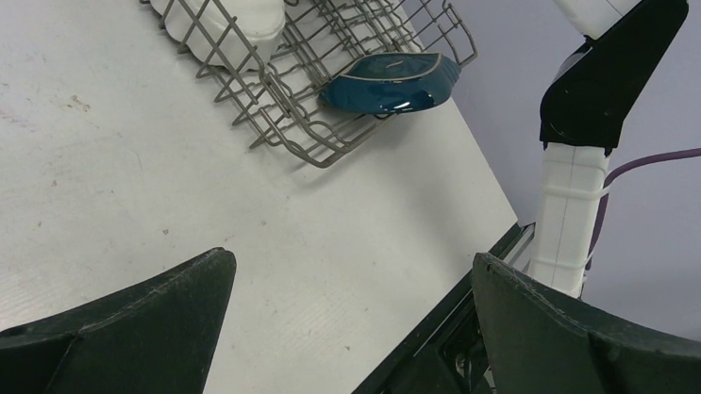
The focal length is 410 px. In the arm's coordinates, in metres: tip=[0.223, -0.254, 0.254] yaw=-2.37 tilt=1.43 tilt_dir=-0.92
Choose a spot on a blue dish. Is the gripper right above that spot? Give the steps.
Blue dish: pixel (395, 82)
Where the gripper would land: (158, 349)
Error right in the picture ~ 0.161 m
Error up in the picture ~ 0.309 m
Picture right, in the arm's axes = (cos(yaw), sin(yaw)) = (cos(-2.37), sin(-2.37)) = (-0.717, -0.697)
Picture up, in the arm's axes = (-sin(yaw), cos(yaw)) = (0.697, -0.717)
Move = error right * picture right + error up * picture up = 0.161 * (-0.717, -0.697) + 0.309 * (0.697, -0.717) = (0.100, -0.334) m
Target = tip + move = (0.223, -0.254) + (0.100, -0.334) = (0.323, -0.588) m
Distance to move = sqrt(0.100**2 + (-0.334)**2) = 0.349 m
Lined up (within 0.02 m)? 0.349 >= 0.02, so no
